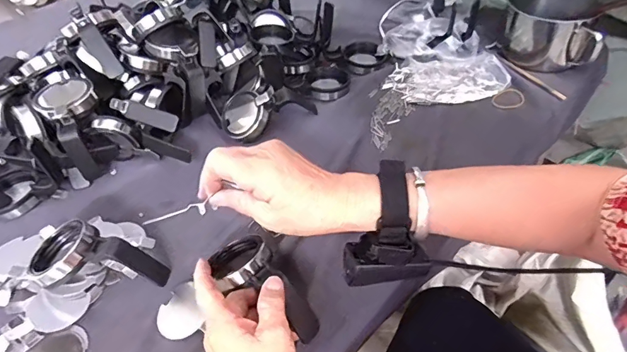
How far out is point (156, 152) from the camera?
1.875 feet

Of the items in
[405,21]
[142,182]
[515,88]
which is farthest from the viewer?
[405,21]

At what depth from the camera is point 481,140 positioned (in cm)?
61.3

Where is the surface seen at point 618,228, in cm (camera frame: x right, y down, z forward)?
(21.5, 3.7, 28.5)

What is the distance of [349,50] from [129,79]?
1.106 ft

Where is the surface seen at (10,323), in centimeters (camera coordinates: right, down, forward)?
(-29.2, 14.3, 42.5)

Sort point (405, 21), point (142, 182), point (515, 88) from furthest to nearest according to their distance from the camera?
point (405, 21)
point (515, 88)
point (142, 182)

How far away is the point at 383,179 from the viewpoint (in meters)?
0.340

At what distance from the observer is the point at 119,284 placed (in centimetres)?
45.7

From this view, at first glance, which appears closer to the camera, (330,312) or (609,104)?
(330,312)

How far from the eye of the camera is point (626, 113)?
0.771 metres

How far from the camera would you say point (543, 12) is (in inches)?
25.92

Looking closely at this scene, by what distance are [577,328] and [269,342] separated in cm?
59.7

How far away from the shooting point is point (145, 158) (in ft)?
1.920

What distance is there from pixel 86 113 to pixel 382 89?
41.1 cm

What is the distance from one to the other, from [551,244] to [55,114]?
544 mm

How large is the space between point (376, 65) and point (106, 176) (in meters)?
0.434

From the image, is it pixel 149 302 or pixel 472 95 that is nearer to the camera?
pixel 149 302

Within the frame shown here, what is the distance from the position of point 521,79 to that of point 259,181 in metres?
0.498

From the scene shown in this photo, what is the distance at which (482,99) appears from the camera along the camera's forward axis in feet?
2.003

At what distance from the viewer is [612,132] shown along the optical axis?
1.158 m

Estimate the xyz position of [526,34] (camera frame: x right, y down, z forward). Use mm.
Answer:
(339, -225, 651)
